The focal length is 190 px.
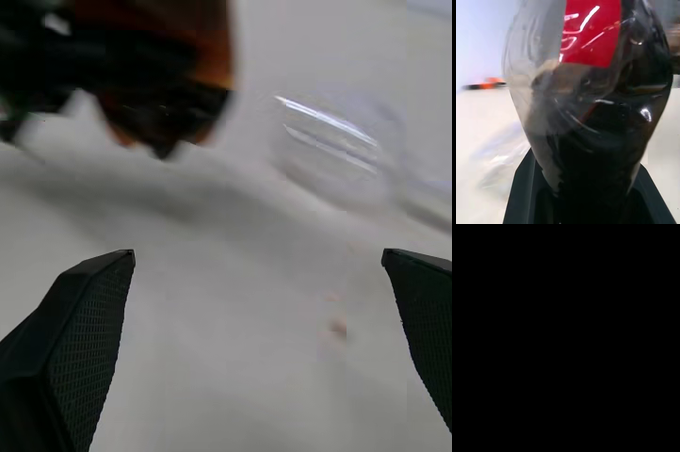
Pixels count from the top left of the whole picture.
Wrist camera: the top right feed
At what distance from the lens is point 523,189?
6.0cm

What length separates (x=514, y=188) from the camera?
0.06m

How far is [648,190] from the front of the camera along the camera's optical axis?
67mm

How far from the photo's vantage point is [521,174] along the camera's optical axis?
0.215ft

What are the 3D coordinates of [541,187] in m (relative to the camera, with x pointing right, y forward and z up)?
(-0.009, 0.060, -0.025)

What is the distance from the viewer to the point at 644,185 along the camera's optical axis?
67mm

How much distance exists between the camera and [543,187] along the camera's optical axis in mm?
60

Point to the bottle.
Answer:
(596, 117)

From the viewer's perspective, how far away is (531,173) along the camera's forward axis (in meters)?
0.06

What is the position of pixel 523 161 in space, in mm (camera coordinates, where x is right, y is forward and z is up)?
(-18, 73, -20)

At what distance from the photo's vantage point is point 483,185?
23.4cm
